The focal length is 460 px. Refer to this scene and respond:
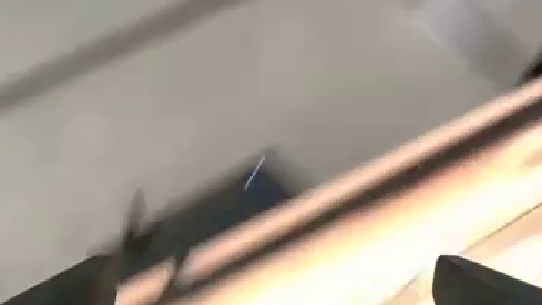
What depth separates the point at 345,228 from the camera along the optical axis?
1.712ft

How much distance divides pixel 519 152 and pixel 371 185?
17.8cm

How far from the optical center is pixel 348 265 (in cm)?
49.9

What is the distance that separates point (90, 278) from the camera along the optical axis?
0.086m

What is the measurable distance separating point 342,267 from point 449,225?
0.127 m

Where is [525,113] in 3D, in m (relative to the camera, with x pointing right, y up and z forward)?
(0.300, 0.044, 0.576)

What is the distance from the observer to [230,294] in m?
0.489

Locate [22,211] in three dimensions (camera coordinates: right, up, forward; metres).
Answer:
(-0.781, -0.182, 1.384)

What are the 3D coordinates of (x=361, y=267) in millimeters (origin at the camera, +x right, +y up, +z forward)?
(96, -124, 497)

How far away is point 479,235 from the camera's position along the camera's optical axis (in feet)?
1.668

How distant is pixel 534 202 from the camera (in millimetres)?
525

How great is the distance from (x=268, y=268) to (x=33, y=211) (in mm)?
1151

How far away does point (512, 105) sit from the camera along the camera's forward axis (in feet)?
1.925

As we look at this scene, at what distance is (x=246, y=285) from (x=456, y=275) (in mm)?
418

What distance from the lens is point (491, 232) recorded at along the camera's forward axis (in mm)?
509

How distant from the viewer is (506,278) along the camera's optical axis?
0.303 ft

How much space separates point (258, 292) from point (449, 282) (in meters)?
0.410
